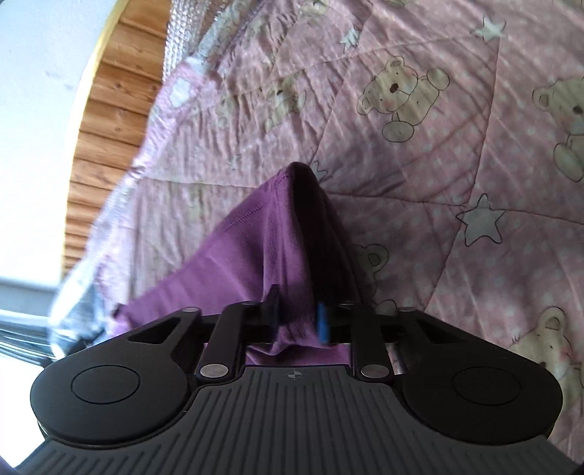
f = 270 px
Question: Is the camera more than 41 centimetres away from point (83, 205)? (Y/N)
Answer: Y

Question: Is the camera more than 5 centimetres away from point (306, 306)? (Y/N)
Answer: Y

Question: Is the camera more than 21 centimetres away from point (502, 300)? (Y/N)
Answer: N

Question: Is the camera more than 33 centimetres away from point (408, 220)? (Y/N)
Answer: N

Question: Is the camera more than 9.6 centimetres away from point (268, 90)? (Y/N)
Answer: Y

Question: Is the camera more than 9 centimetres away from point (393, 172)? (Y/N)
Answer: Y

